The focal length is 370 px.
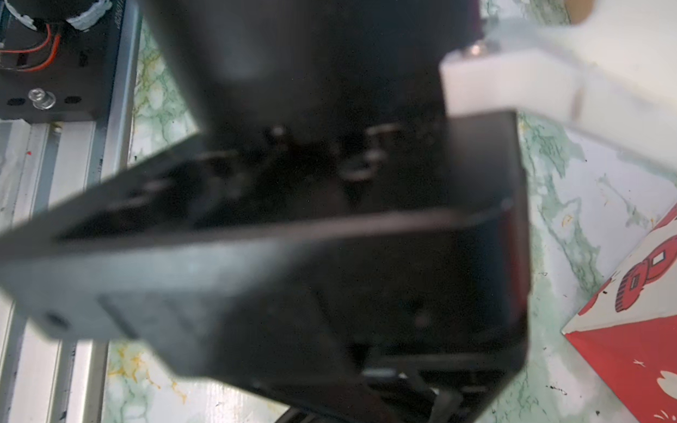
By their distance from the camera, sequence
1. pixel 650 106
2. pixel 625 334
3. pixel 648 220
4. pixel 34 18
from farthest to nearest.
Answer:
pixel 34 18 > pixel 648 220 > pixel 625 334 > pixel 650 106

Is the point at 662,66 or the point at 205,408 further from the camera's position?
the point at 205,408

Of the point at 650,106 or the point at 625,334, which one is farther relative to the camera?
the point at 625,334

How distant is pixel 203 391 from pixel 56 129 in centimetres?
21.4

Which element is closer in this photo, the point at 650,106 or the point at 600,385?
the point at 650,106

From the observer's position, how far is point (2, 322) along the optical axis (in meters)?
0.275

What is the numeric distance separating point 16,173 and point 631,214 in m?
0.447

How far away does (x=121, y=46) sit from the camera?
34.9 cm

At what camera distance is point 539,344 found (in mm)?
221

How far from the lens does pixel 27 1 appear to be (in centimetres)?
32.3

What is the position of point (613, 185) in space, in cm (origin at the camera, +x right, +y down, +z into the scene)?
(22.1, -2.1, 25.6)

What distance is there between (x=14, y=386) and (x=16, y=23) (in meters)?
0.246

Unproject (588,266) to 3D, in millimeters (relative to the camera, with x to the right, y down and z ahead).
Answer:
(184, 38, 235)

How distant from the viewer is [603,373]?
20.1 cm

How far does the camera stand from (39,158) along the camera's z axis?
0.317m

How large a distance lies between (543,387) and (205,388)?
215mm

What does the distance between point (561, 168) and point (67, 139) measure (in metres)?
0.371

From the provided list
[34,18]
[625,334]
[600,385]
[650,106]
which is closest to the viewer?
[650,106]

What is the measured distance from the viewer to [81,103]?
12.52 inches

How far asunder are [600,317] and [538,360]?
5.4 cm

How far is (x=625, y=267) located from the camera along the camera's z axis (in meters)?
0.194

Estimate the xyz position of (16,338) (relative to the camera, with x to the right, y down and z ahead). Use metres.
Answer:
(-0.189, 0.074, 0.270)

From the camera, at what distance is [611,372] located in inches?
7.63
